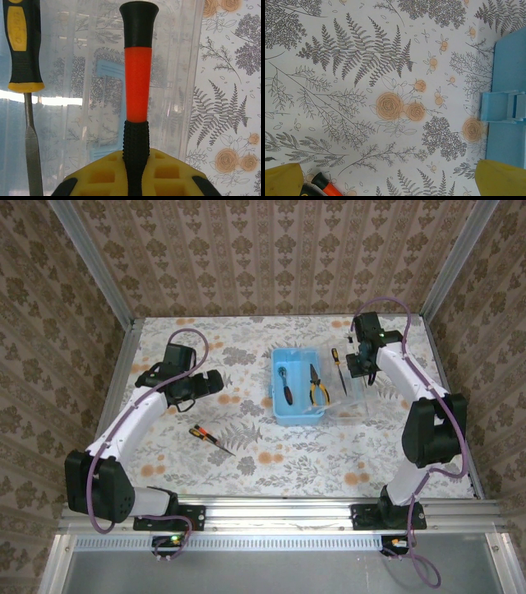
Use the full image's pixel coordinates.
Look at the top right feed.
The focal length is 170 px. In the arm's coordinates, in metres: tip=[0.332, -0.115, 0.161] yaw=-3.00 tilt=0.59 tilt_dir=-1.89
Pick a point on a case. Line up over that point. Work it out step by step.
Case: at (507, 66)
Spot straight below the gripper: (357, 140)
Gap right in the picture ≈ 0.227 m
Gap up in the picture ≈ 0.107 m
Picture right, in the arm's axes = (cos(yaw), sin(yaw)) = (cos(-3.00), sin(-3.00)) = (-0.990, -0.141)
Picture up, in the arm's axes = (-sin(yaw), cos(yaw)) = (0.141, -0.990)
Move = gap right × picture right + gap up × picture up = 0.227 × (-0.990, -0.141) + 0.107 × (0.141, -0.990) = (-0.210, -0.138) m
Goal = tip + move = (0.332, -0.115) + (-0.210, -0.138) = (0.122, -0.253) m
Distance to move = √((-0.210)² + (-0.138)²) = 0.251 m
Lined up already (within 0.02 m)? 0.251 ≥ 0.02, so no
